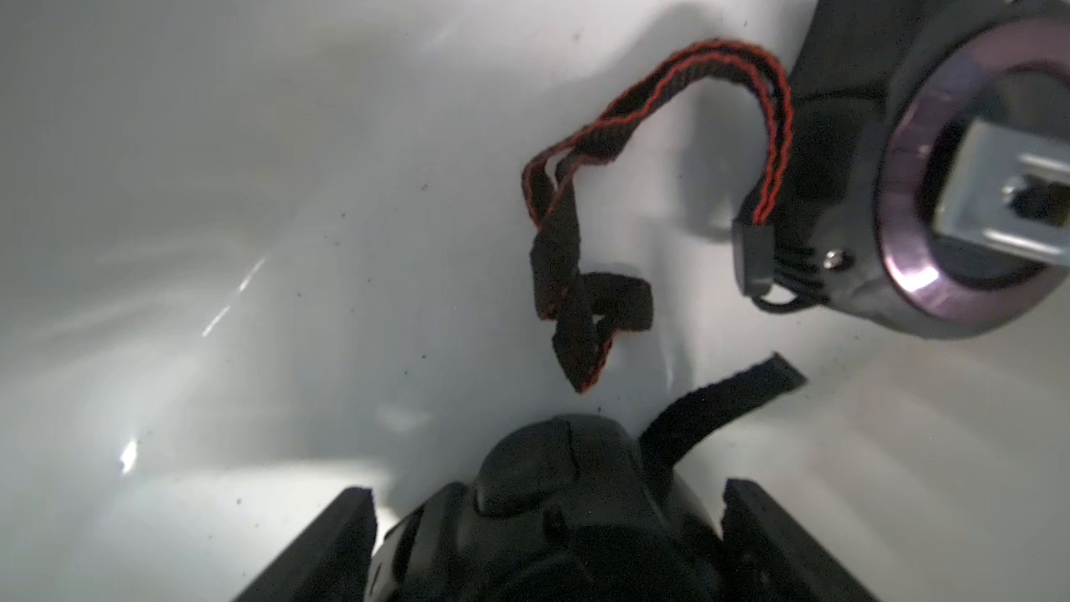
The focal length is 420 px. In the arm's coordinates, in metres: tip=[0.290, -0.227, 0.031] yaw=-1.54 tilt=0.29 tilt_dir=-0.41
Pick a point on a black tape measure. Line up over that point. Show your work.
Black tape measure: at (565, 527)
Where the gripper would land: (538, 438)
Offset right in the picture ≈ 0.000 m
Offset up in the picture ≈ 0.009 m (measured parallel to the ground, though from here the point appears below the landing spot)
Picture right, in the arm's axes = (cos(yaw), sin(yaw)) = (cos(-1.54), sin(-1.54)) = (0.031, -1.000)
Picture up, in the arm's axes = (-sin(yaw), cos(yaw)) = (1.000, 0.031)
Move = offset right · picture right + offset up · picture up = 0.000 · (0.031, -1.000) + 0.009 · (1.000, 0.031) = (0.009, 0.000) m
Target = tip + move = (0.290, -0.227) + (0.009, 0.000) = (0.299, -0.227) m
Length of the move = √(0.009² + 0.000²) = 0.009 m
Lined up already (within 0.02 m)? 0.009 < 0.02, so yes
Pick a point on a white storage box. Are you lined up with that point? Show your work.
White storage box: at (215, 104)
Where the gripper would land: (538, 438)
Offset right in the picture ≈ -0.066 m
Offset up in the picture ≈ 0.078 m
Picture right, in the arm's axes = (cos(yaw), sin(yaw)) = (cos(-1.54), sin(-1.54)) = (0.031, -1.000)
Picture up, in the arm's axes = (-sin(yaw), cos(yaw)) = (1.000, 0.031)
Move = offset right · picture right + offset up · picture up = -0.066 · (0.031, -1.000) + 0.078 · (1.000, 0.031) = (0.076, 0.068) m
Target = tip + move = (0.290, -0.227) + (0.076, 0.068) = (0.366, -0.159) m
Length of the move = √(0.076² + 0.068²) = 0.102 m
Lined up (within 0.02 m)? 0.102 ≥ 0.02, so no
